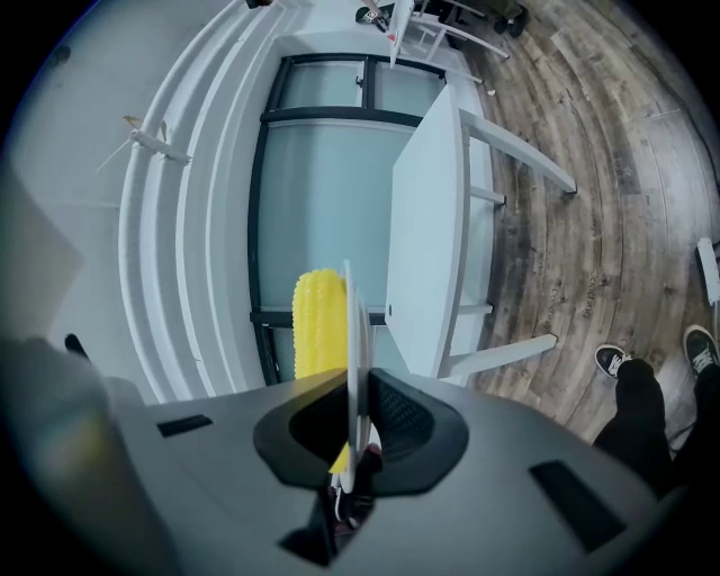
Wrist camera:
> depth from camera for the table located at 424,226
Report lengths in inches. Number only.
18.8
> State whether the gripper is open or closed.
Closed on a thin white object
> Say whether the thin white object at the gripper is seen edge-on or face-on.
Edge-on
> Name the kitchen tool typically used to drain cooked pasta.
A colander
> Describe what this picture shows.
A fisheye view of a room with a wood-look floor, white tables and a dark-framed window, with a gripper near a thin white object and a bumpy yellow object that looks like corn.
